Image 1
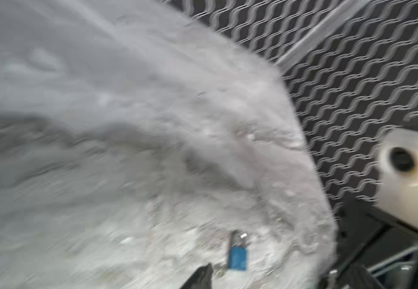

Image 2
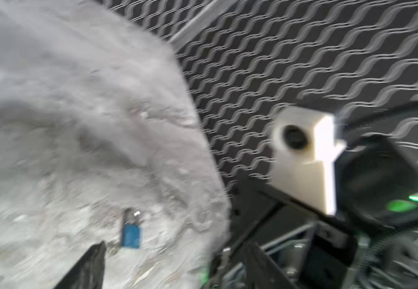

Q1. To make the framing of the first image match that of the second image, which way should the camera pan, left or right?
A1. right

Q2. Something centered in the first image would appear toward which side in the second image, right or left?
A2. left

